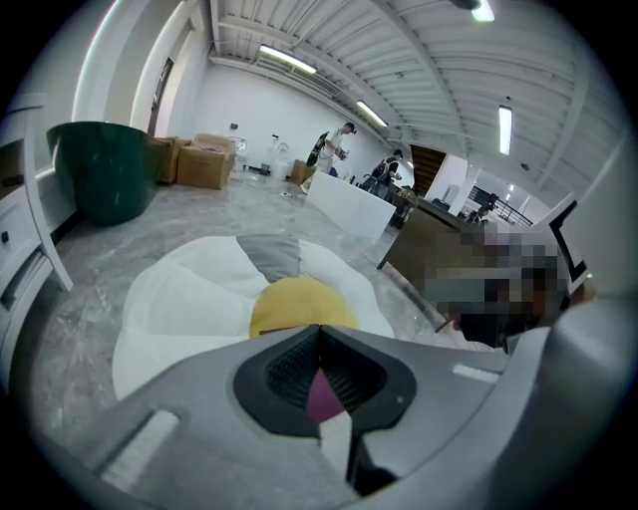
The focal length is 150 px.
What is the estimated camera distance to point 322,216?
2.014 metres

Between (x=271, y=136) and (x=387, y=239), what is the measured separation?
11.508ft

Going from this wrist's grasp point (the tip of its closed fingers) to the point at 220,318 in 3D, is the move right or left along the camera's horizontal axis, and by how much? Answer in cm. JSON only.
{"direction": "left", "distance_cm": 24.1}

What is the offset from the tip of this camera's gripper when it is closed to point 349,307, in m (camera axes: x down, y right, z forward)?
(0.138, 0.112, 0.384)

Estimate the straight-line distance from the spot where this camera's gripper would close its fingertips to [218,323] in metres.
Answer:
0.332

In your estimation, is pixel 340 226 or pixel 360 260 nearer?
pixel 360 260

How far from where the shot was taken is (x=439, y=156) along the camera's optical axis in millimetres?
2955

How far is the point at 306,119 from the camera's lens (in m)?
3.026

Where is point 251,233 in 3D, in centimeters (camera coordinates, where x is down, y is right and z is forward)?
(-13.7, -46.0, 103.8)

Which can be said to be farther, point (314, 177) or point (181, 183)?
point (314, 177)

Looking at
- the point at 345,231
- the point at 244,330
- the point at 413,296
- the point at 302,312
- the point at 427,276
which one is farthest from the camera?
the point at 345,231

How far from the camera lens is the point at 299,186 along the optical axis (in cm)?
334.6

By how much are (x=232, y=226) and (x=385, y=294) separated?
1238 millimetres

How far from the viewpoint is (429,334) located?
2.622 feet

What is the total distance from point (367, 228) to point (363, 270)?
91.4 cm

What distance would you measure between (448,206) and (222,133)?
5586 millimetres

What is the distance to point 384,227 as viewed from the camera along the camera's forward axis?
6.809ft

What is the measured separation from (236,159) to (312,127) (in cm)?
212.2

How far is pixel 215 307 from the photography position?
1.090 ft

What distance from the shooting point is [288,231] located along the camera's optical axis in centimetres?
128.3

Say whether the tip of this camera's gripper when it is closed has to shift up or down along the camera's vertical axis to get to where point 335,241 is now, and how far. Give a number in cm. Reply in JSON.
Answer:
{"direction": "up", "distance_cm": 16.2}

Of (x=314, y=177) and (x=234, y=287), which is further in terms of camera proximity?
(x=314, y=177)

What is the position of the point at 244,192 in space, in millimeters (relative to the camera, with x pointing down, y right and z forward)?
(-760, -891, 1727)

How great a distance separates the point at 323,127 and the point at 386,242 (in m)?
3.513

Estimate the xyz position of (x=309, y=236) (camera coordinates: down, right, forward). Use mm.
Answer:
(-144, -49, 1354)

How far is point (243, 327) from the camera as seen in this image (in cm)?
33.0

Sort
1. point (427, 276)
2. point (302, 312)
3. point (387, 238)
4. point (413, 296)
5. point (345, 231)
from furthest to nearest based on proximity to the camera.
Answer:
point (387, 238) → point (345, 231) → point (413, 296) → point (427, 276) → point (302, 312)
